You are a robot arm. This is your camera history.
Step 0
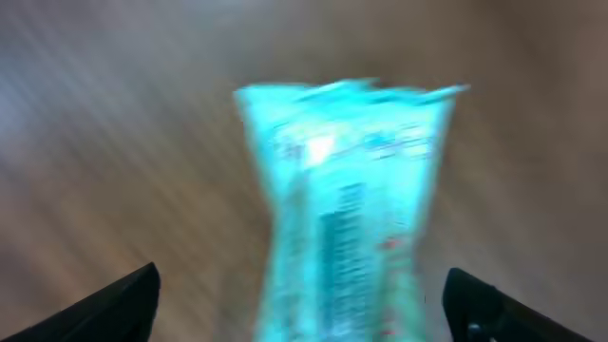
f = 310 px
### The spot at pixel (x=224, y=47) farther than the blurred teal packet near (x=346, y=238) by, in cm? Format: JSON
{"result_cm": 2.3}

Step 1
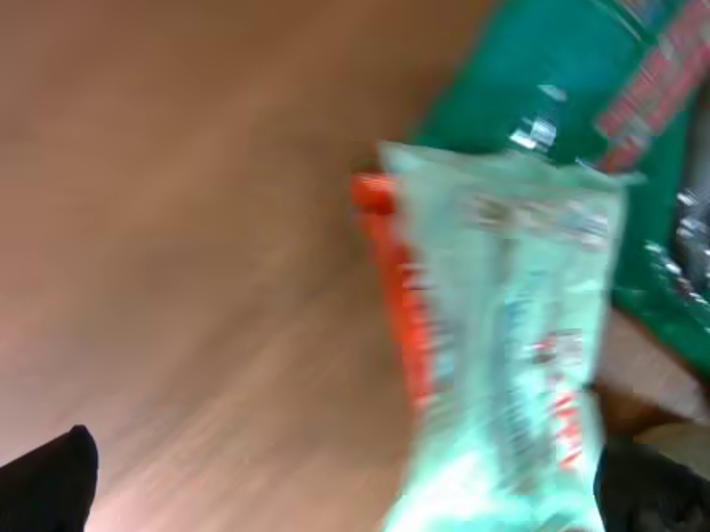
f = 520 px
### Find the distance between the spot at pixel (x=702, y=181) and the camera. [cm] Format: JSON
{"result_cm": 19.5}

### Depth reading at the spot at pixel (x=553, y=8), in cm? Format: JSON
{"result_cm": 19.5}

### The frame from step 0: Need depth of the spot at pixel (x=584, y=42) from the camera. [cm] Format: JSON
{"result_cm": 15.1}

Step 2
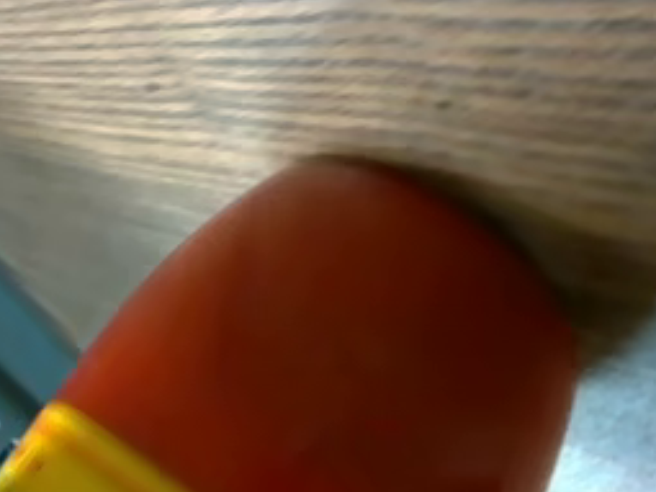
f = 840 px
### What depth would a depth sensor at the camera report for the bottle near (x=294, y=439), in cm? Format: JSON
{"result_cm": 8.4}

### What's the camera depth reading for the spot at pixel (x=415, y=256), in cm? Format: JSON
{"result_cm": 9.8}

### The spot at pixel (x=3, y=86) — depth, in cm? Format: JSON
{"result_cm": 17.2}

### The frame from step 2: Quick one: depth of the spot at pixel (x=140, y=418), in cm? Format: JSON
{"result_cm": 8.6}

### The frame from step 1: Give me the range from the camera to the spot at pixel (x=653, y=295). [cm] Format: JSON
{"result_cm": 19.4}

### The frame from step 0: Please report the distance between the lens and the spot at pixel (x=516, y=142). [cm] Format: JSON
{"result_cm": 15.4}

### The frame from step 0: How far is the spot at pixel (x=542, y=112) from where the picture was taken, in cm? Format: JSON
{"result_cm": 15.4}

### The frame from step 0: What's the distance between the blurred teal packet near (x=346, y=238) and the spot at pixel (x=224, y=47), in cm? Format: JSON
{"result_cm": 10.0}

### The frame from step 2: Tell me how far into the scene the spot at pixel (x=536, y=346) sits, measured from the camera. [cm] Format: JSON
{"result_cm": 10.3}

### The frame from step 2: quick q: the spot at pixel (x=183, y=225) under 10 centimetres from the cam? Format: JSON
{"result": false}

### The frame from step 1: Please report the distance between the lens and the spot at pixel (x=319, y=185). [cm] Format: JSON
{"result_cm": 18.9}

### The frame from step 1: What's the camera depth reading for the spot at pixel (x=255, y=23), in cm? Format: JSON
{"result_cm": 19.1}

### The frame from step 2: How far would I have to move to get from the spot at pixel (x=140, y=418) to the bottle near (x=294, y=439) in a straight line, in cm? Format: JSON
{"result_cm": 1.6}

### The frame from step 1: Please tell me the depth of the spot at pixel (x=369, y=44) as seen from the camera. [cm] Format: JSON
{"result_cm": 19.4}

